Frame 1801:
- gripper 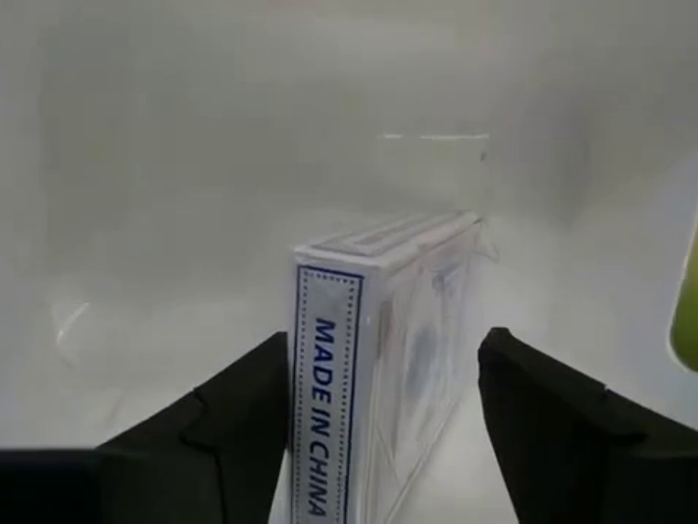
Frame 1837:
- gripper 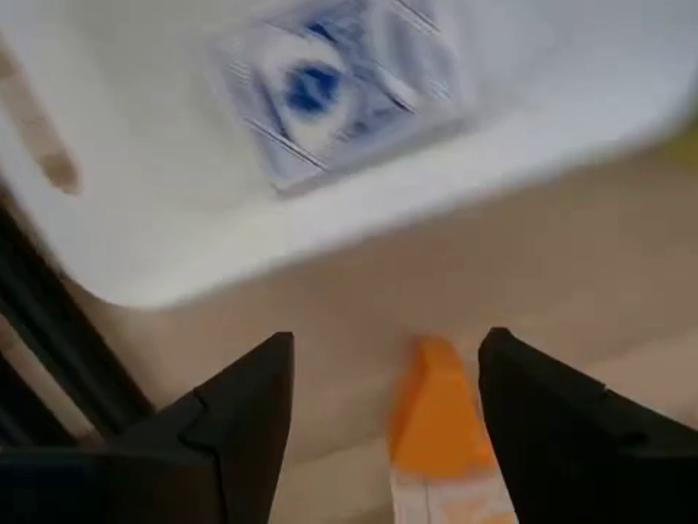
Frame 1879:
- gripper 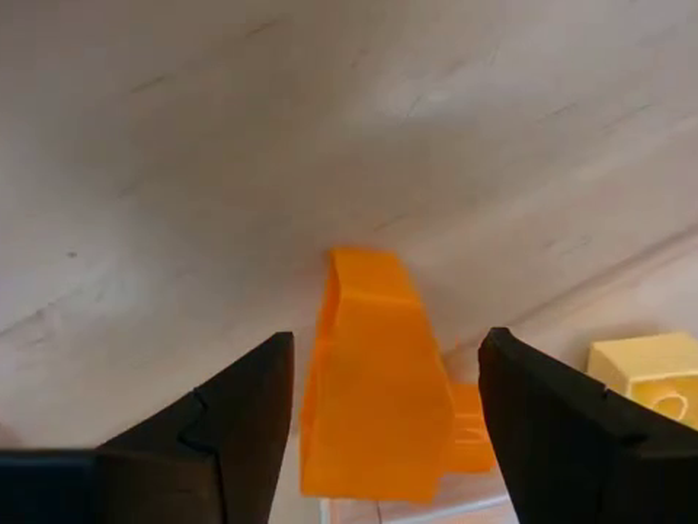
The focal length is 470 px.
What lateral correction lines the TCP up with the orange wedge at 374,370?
3 mm to the left.

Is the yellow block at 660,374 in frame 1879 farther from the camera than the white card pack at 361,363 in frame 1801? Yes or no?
Yes.

